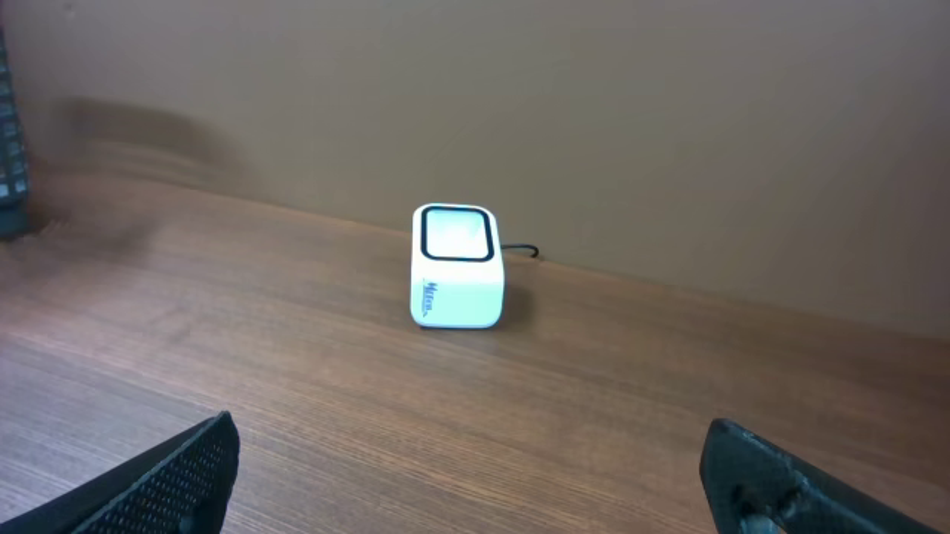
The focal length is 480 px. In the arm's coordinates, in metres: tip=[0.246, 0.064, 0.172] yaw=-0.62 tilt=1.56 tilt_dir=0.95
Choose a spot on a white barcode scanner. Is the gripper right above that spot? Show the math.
White barcode scanner: pixel (456, 297)
Going straight down, the gripper lands: below the image
Error right in the image ~ -0.002 m
Error up in the image ~ 0.330 m
Image right, in the arm's axes = (cos(yaw), sin(yaw)) = (cos(-0.62), sin(-0.62)) = (0.814, -0.581)
Image up, in the arm's axes = (-sin(yaw), cos(yaw)) = (0.581, 0.814)
Move = error right * image right + error up * image up = -0.002 * (0.814, -0.581) + 0.330 * (0.581, 0.814) = (0.190, 0.270) m
New position = tip + move = (0.246, 0.064) + (0.190, 0.270) = (0.436, 0.334) m
Distance to move = sqrt(0.190**2 + 0.270**2) = 0.330 m
Lined up (within 0.02 m)? 0.330 >= 0.02, so no
